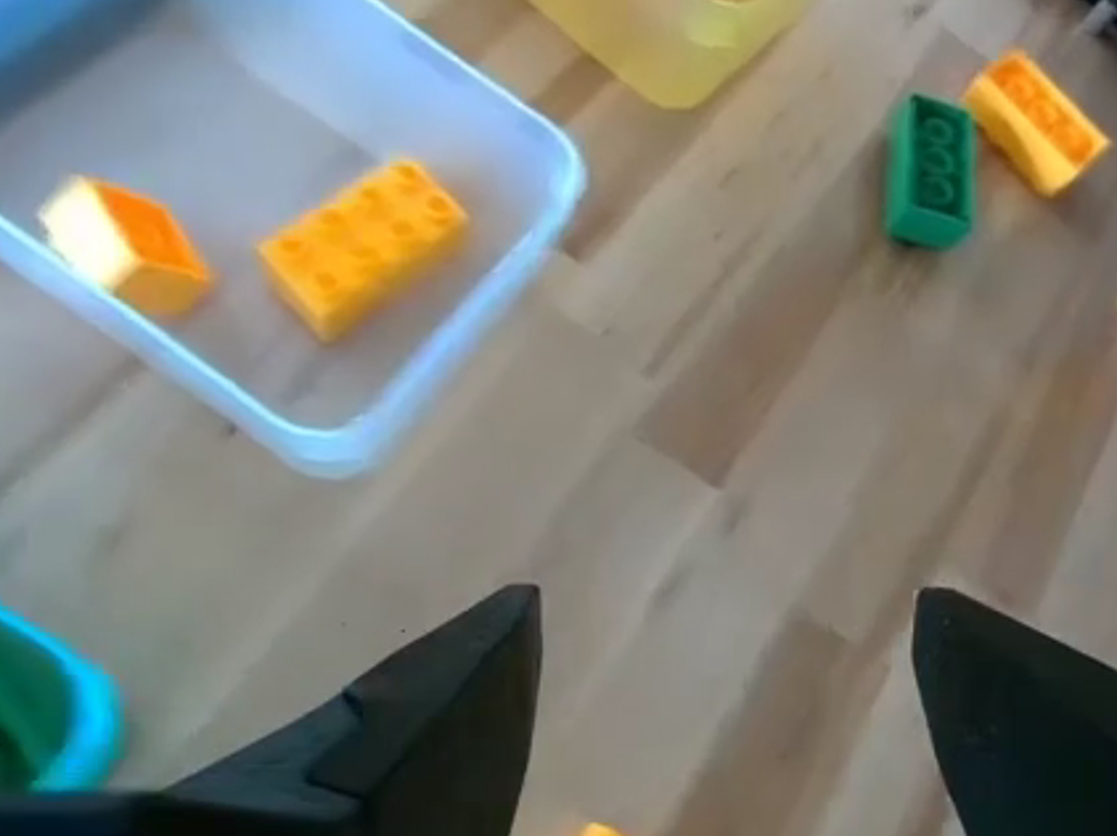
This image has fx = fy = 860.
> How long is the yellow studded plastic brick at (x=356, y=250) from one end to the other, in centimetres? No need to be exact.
approximately 6 centimetres
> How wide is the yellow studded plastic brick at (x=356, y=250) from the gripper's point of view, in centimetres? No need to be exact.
approximately 4 centimetres
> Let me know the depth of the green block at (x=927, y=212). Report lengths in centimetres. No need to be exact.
approximately 36 centimetres
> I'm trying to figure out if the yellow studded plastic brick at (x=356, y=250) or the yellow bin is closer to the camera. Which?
the yellow studded plastic brick
